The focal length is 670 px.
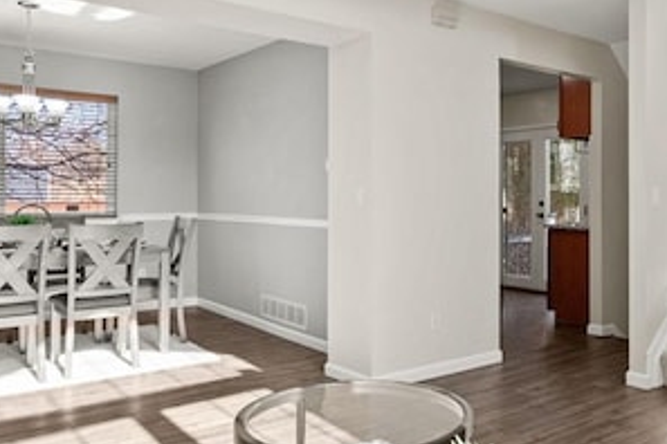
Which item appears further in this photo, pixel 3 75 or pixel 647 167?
pixel 3 75

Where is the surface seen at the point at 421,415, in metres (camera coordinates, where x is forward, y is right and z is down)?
(2.16, 0.29, 0.63)

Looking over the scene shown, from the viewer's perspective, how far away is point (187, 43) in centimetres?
651

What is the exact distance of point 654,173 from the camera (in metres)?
3.97

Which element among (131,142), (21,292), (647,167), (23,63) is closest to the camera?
(647,167)

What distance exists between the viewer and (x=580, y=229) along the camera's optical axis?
5926 mm

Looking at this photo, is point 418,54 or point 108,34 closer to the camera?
point 418,54

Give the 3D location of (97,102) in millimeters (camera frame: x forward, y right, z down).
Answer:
(7348, -2262, -1202)

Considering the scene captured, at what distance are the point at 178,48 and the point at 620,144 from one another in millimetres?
4174

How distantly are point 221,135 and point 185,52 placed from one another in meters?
0.88

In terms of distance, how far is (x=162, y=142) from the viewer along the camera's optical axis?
7681mm

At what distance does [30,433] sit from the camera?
12.0ft

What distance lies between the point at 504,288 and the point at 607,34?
168 inches

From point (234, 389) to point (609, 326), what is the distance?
10.1ft

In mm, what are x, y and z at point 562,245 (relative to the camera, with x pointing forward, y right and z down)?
(6008, 2157, 224)

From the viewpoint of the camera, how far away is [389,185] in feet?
13.8

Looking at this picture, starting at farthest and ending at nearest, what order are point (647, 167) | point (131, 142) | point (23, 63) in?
point (131, 142) → point (23, 63) → point (647, 167)

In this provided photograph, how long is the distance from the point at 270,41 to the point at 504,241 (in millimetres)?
4100

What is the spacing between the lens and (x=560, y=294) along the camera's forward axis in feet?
19.8

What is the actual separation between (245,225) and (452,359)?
116 inches

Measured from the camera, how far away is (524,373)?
14.2ft

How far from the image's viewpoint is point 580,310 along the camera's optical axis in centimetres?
582

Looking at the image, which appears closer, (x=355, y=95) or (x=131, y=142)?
(x=355, y=95)
